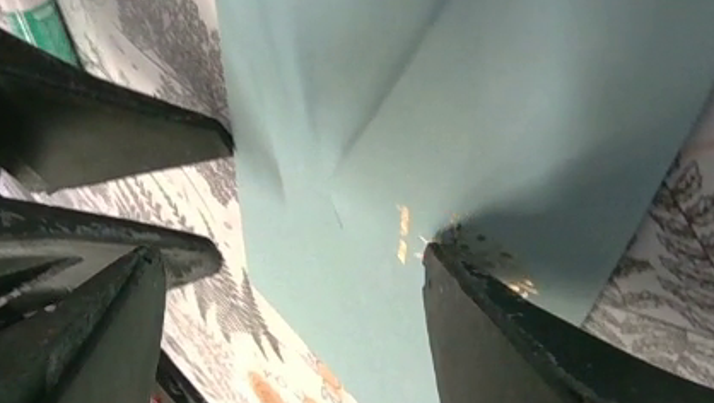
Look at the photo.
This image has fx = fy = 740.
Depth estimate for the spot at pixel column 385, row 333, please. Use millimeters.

206 millimeters

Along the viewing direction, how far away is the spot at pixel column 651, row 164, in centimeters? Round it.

11 centimeters

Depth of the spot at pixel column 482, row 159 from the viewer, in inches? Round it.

5 inches

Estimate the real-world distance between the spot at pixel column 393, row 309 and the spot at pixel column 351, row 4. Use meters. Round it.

0.09 meters

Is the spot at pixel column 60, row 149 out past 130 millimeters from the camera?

yep

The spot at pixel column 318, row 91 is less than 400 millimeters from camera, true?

yep

